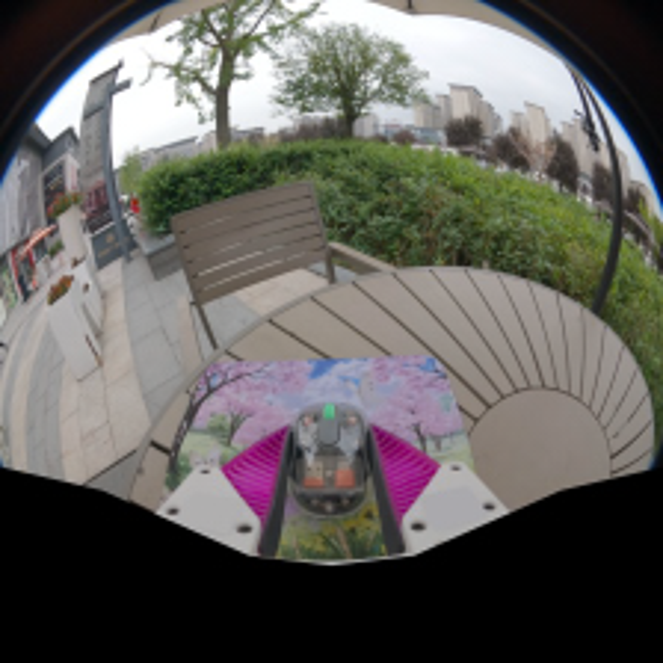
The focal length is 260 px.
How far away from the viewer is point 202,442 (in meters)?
0.205

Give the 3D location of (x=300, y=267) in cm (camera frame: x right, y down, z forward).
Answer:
(-10.8, -21.5, 86.8)

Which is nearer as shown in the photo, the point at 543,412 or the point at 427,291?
the point at 543,412

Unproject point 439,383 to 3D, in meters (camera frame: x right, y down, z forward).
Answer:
(0.113, 0.055, 0.252)

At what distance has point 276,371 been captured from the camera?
0.279 metres

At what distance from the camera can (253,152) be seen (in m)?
2.704

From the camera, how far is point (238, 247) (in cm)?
74.9

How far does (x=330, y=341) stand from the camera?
0.315 m

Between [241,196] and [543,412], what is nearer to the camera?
[543,412]

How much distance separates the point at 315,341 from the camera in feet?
1.039

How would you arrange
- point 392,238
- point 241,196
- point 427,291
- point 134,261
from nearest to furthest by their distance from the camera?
point 427,291
point 241,196
point 392,238
point 134,261

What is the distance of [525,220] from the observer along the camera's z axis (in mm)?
1158

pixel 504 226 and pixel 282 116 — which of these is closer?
pixel 504 226

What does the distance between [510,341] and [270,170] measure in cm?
362.3

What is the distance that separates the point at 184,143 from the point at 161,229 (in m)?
2.691

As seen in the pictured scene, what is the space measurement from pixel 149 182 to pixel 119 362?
2050mm

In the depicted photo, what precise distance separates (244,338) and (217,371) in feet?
0.209

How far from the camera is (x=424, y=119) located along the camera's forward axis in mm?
4132

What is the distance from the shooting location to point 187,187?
229.1 cm

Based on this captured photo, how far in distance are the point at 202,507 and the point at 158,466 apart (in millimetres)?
181

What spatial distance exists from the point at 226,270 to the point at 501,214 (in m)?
1.817

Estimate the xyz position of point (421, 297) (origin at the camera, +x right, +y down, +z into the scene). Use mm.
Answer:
(137, -51, 378)

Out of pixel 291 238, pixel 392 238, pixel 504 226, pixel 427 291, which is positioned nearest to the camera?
pixel 427 291
